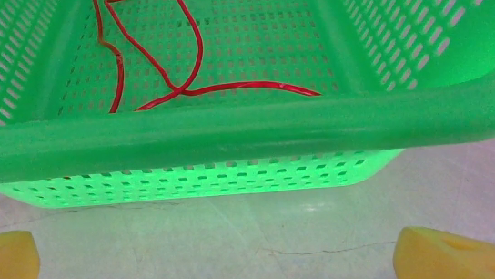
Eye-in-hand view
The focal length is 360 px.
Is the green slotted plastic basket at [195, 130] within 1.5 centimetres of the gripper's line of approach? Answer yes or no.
No

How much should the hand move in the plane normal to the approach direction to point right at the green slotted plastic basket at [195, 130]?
Left by 5 millimetres / up by 32 millimetres

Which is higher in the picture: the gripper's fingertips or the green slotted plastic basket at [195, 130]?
The green slotted plastic basket at [195, 130]

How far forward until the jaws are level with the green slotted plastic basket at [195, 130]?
About 5 millimetres

